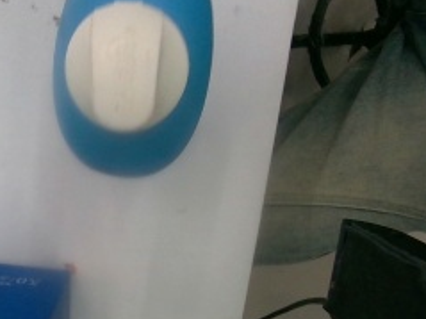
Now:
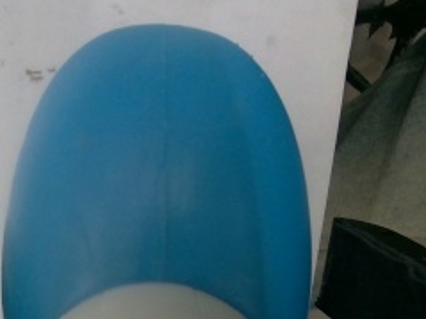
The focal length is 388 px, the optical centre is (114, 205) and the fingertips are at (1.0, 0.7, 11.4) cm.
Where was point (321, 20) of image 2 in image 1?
out of view
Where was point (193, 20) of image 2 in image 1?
out of view
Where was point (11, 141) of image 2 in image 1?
[36, 71]
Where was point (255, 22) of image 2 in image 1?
out of view
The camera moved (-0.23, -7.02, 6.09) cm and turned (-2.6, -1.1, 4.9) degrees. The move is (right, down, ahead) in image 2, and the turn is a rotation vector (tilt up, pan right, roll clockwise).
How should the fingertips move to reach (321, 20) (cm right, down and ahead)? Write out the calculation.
Match in image 1: out of view, so can't triangulate
Depth by eye ≈ 19.2 cm
Right of the camera ≈ 10.4 cm
Down from the camera ≈ -9.3 cm
From the fingertips = (right, down, depth) − fingertips = (10.4, -9.3, 19.2) − (1.0, 0.7, 11.4) = (9.4, -10.0, 7.8) cm
Is that point where the fingertips would close? no
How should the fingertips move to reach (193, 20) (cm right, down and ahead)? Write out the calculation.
Match in image 1: out of view, so can't triangulate
Depth by eye ≈ 19.5 cm
Right of the camera = (x − centre x) × depth ÷ focal length = (193 − 114) × 19.5 ÷ 388 = 4.0 cm
Down from the camera = (y − centre y) × depth ÷ focal length = (20 − 205) × 19.5 ÷ 388 = -9.3 cm
From the fingertips = (right, down, depth) − fingertips = (4.0, -9.3, 19.5) − (1.0, 0.7, 11.4) = (3.0, -10.0, 8.1) cm
Is that point where the fingertips would close? no
